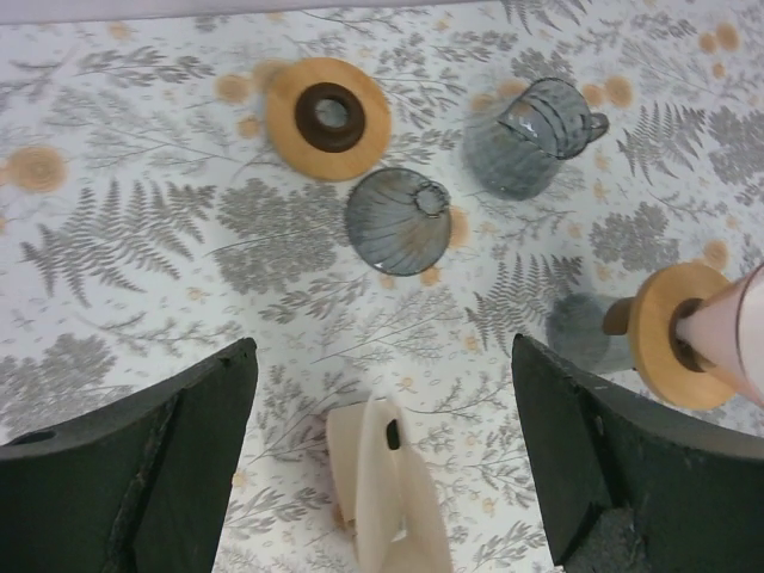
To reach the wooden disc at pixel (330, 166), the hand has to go left.
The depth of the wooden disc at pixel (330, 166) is 44cm.
